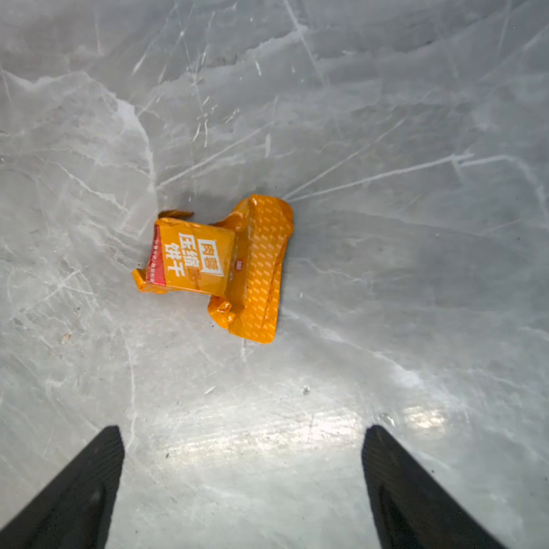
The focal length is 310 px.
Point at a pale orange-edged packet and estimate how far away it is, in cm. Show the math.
Location: (220, 260)
Edges: (151, 250), (281, 272)
Apparent span = sqrt((281 - 151)**2 + (272 - 250)**2) = 132 px
Actual span ~ 6.6 cm
Distance from the camera = focal length * actual span / apparent span = 310 * 6.6 / 132 = 15.5 cm
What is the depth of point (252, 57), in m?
0.159
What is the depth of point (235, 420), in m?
0.171
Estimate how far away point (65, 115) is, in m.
0.183
